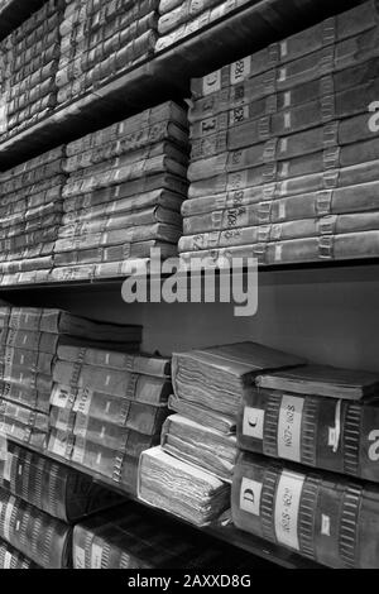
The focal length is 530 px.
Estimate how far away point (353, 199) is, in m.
0.954
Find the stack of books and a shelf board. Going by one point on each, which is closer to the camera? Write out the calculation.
Stack of books: at (123, 193), depth ≈ 139.1 cm
Shelf board: at (212, 531), depth ≈ 107.6 cm
Compare the depths: 107.6 < 139.1
Answer: shelf board
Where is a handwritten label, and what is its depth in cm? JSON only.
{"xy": [288, 508], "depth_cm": 96.5}
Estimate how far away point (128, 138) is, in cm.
137.5
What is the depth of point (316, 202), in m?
1.003
